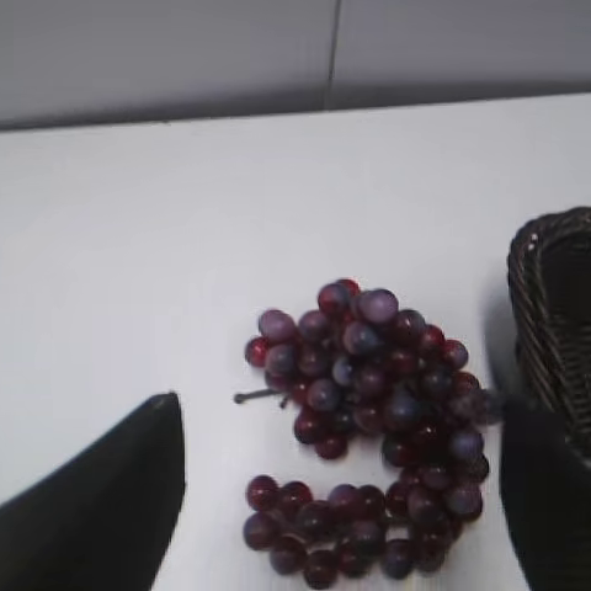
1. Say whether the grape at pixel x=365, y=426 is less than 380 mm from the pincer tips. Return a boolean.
True
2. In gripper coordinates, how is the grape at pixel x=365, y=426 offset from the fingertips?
15 mm right, then 123 mm down, then 186 mm forward
